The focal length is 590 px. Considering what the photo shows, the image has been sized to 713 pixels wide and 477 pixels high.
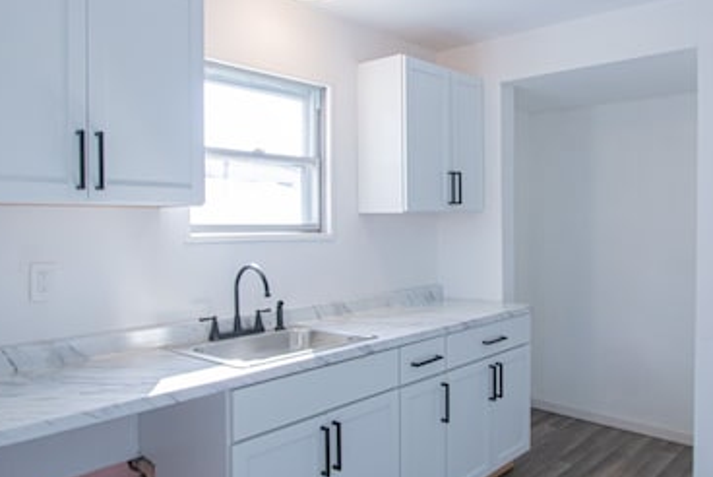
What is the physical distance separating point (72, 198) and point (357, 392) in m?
1.18

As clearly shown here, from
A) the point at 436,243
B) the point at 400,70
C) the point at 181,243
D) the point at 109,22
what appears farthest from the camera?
the point at 436,243

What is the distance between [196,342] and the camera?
8.12 ft

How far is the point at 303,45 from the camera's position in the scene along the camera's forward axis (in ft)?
9.53

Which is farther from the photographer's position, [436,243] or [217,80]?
[436,243]

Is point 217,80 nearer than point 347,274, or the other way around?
point 217,80

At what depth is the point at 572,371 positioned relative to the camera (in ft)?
13.4

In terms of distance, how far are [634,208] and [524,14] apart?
5.10ft

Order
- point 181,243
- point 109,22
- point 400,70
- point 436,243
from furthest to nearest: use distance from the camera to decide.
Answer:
point 436,243 > point 400,70 > point 181,243 > point 109,22

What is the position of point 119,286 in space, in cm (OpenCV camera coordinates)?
(-87, 17, 228)

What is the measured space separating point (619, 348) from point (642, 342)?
0.16 m

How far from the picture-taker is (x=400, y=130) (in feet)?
9.86

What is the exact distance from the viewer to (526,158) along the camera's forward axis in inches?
168

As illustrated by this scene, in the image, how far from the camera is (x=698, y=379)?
263cm

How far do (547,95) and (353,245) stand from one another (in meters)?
1.60

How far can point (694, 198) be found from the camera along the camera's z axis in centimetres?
347

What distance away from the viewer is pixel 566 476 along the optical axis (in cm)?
316

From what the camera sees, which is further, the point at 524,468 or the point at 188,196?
the point at 524,468

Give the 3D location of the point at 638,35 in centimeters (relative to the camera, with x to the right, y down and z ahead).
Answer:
(139, -99, 279)

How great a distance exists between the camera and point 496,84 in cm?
339

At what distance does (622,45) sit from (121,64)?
2.30m

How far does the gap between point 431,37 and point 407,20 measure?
1.13 ft

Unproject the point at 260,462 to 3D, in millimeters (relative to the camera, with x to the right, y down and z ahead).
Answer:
(-300, 717, 1956)
